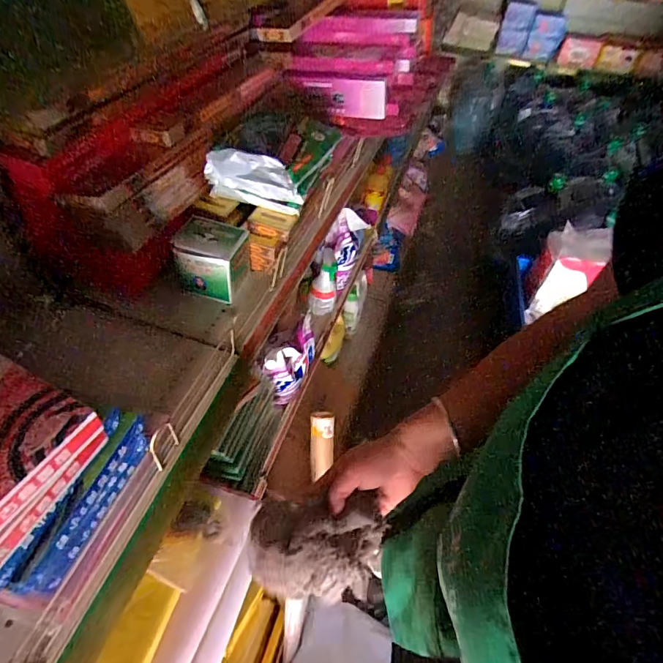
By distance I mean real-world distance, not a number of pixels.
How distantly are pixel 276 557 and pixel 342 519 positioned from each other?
0.069m

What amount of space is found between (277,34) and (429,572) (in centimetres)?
82.8

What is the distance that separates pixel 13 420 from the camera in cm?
28.1

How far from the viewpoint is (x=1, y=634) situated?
0.344 metres

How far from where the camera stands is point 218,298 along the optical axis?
0.599 metres

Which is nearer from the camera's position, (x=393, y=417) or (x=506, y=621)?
(x=506, y=621)

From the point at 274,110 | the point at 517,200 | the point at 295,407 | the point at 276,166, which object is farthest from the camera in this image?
the point at 517,200

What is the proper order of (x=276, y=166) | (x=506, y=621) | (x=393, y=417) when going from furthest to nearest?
(x=393, y=417), (x=276, y=166), (x=506, y=621)

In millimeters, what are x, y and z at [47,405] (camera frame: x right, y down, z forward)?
(-197, 52, 292)

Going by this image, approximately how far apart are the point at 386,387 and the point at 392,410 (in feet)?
0.280

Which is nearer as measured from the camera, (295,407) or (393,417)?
(295,407)

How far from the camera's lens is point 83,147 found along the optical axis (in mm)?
498

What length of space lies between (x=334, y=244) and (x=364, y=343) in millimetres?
544

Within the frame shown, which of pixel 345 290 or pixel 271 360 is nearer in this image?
pixel 271 360

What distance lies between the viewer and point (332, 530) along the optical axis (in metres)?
0.395

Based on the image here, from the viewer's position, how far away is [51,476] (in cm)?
28.1

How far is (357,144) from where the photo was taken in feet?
2.731

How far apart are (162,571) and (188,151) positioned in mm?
553

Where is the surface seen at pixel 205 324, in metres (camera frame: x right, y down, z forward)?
(-0.171, -0.009, 0.574)

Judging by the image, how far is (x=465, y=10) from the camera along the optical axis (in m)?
1.657

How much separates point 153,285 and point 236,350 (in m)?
0.144

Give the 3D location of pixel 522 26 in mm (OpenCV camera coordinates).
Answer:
(1030, -1641, 2264)

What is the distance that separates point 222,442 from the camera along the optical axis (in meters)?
0.667
